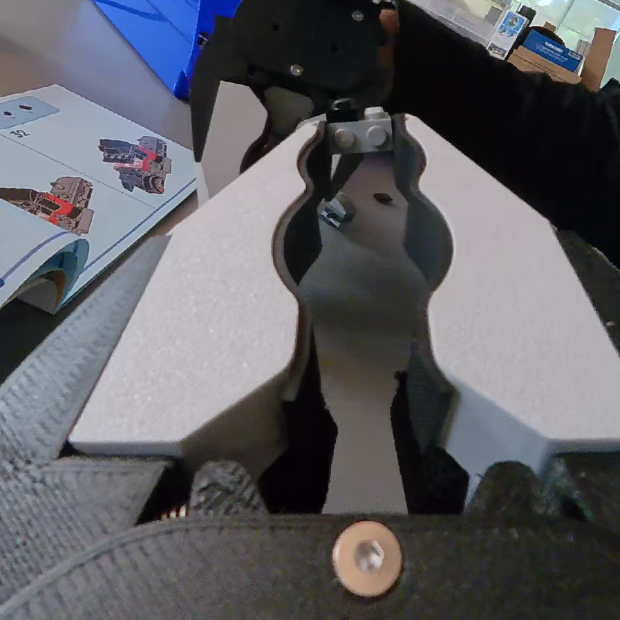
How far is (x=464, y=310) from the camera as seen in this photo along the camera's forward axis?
8.1cm

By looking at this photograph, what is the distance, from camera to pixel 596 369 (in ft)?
0.24

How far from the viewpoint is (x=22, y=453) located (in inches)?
2.84

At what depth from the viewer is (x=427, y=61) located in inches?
12.54

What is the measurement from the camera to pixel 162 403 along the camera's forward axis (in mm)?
75

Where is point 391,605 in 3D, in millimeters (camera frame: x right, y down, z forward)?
(8, 24, 54)

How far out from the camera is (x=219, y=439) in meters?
0.07

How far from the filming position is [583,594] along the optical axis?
0.05m

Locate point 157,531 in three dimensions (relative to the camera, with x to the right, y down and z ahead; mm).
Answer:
(-13, 19, 60)

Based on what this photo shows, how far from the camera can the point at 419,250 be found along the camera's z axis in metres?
0.11

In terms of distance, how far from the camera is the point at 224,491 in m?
0.07
